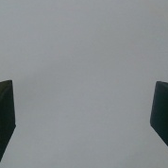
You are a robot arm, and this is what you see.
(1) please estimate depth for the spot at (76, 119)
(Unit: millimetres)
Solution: 260
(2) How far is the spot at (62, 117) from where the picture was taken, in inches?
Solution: 10.0
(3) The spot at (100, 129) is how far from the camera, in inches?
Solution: 10.4
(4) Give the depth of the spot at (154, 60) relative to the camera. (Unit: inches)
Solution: 14.4
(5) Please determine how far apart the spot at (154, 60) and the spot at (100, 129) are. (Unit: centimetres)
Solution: 17.2
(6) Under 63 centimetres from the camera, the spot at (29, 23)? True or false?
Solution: true
